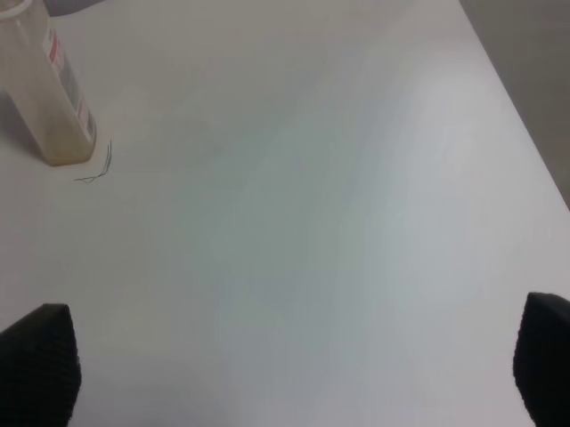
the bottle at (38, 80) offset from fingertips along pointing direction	31.2 cm
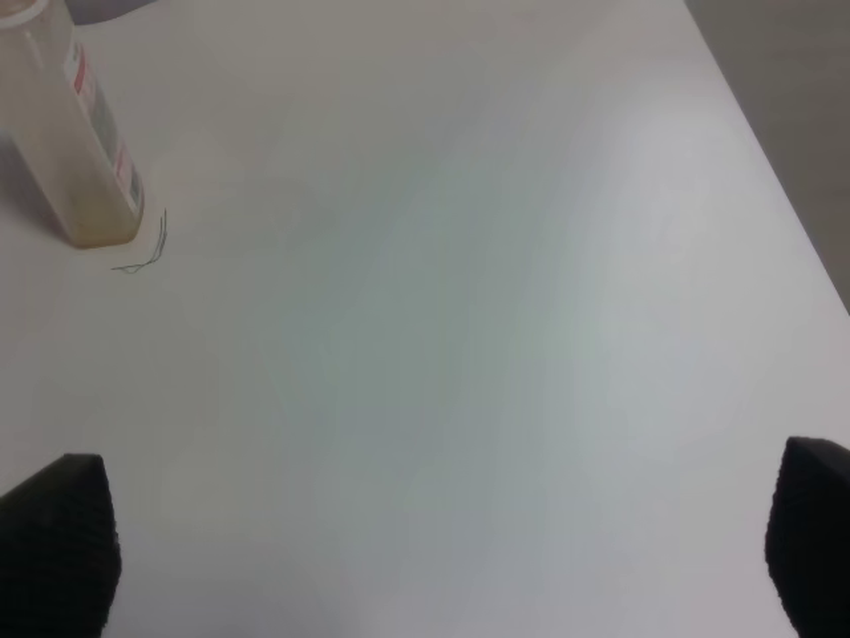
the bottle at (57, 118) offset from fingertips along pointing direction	31.2 cm
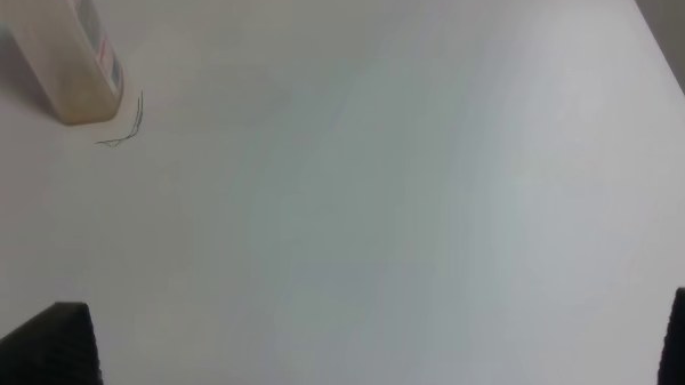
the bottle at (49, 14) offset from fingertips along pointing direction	31.2 cm
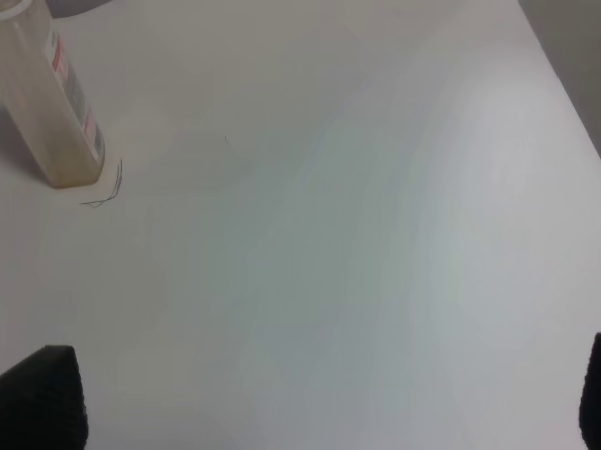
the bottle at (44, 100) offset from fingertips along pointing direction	31.6 cm
